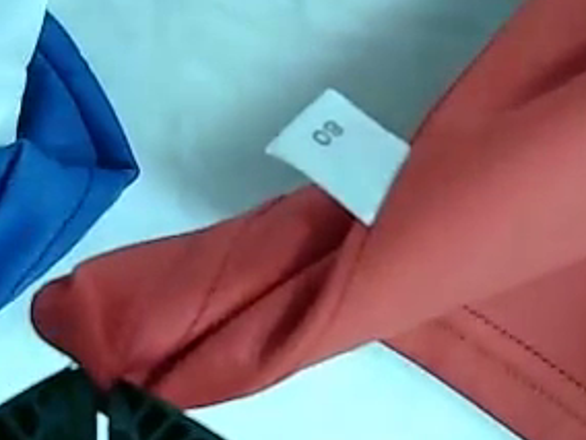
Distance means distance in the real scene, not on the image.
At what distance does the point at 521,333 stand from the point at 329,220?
69mm

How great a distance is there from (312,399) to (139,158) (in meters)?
0.070

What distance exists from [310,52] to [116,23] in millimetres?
42

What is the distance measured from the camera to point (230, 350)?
0.154 metres

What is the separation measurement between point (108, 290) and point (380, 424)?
9.7cm

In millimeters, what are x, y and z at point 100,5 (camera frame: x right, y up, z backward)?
(-40, 45, -195)

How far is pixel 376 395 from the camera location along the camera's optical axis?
0.731 ft

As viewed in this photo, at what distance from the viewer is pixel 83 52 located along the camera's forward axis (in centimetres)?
19.6

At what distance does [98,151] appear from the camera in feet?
0.642

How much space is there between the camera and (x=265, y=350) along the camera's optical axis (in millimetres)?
155

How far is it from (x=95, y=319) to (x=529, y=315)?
0.104 metres

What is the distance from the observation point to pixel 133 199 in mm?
205

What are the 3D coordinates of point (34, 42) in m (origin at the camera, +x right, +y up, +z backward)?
(-0.052, 0.036, -0.184)

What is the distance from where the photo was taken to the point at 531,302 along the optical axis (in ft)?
0.692

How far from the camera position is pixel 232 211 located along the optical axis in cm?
20.8

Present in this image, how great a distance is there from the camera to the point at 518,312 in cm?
21.2

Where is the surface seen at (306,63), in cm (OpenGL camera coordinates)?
(0.3, 3.3, -20.4)

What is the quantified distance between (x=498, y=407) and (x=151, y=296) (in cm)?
10.1
